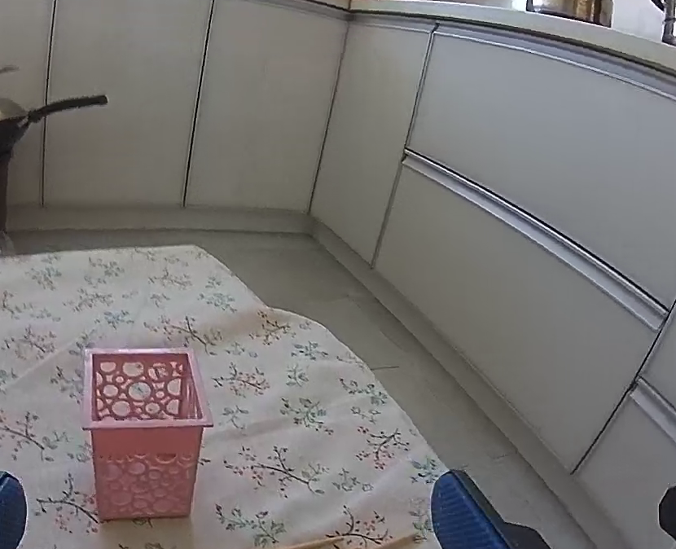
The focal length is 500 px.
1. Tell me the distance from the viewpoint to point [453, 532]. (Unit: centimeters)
roughly 10.2 cm
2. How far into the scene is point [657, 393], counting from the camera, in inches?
roughly 25.3 in
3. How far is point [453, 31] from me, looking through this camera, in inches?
roughly 40.0 in
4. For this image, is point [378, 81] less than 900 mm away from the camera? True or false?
false
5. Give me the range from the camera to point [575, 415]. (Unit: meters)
roughly 0.779 m
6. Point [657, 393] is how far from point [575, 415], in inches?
roughly 6.8 in
